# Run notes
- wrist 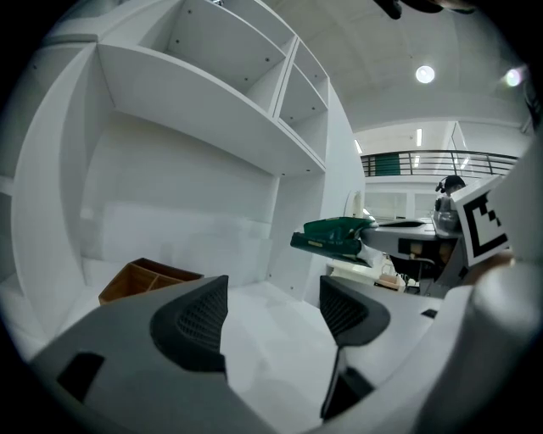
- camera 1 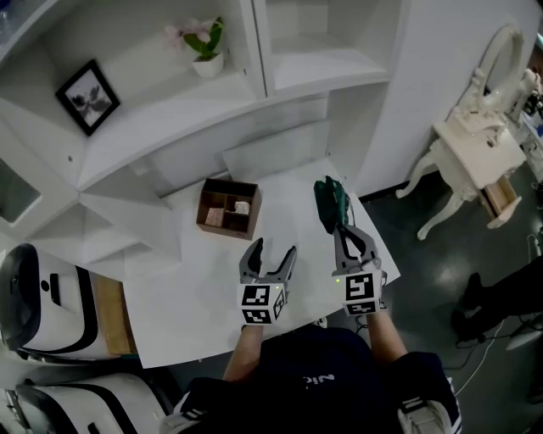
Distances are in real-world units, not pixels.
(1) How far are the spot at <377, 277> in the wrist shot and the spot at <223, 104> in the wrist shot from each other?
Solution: 131 cm
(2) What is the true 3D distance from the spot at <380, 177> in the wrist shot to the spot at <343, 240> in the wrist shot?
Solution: 420 cm
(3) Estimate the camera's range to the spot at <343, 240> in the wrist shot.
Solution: 18 cm
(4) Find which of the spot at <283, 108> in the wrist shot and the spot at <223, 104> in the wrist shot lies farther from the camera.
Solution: The spot at <283, 108> in the wrist shot
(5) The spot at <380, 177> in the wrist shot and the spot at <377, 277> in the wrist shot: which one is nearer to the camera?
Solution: The spot at <377, 277> in the wrist shot
